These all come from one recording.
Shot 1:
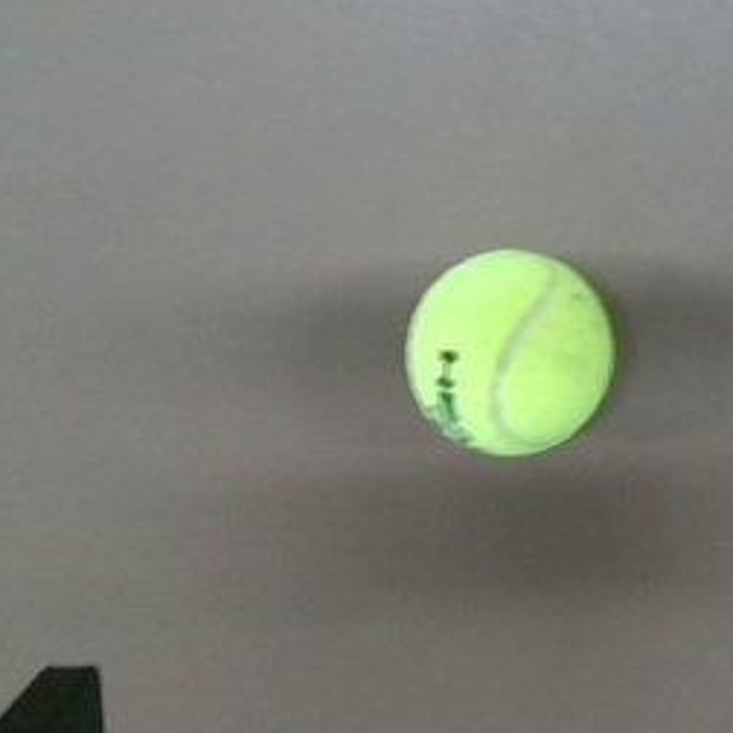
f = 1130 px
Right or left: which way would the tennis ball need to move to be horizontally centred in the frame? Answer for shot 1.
left
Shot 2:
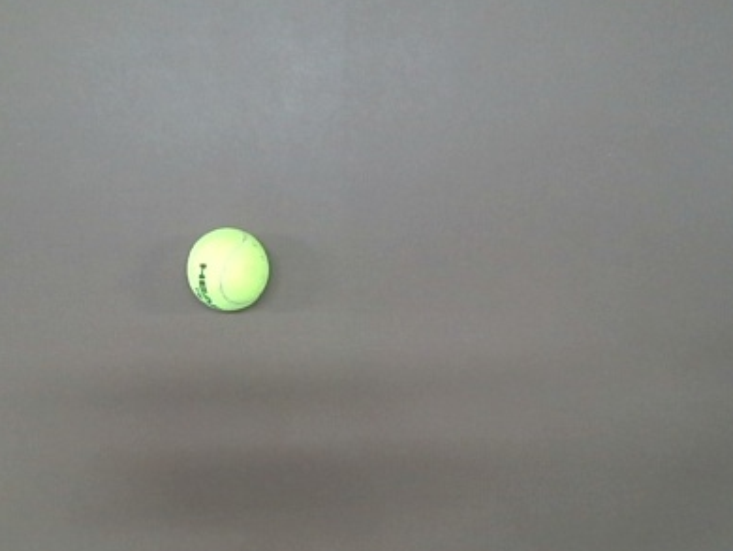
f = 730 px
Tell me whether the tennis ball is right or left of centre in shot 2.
left
